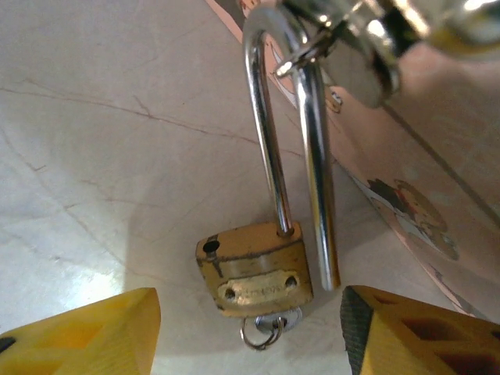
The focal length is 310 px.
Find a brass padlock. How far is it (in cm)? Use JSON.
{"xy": [254, 269], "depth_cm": 8.1}
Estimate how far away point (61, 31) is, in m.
0.09
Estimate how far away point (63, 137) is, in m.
0.09
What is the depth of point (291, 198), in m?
0.10
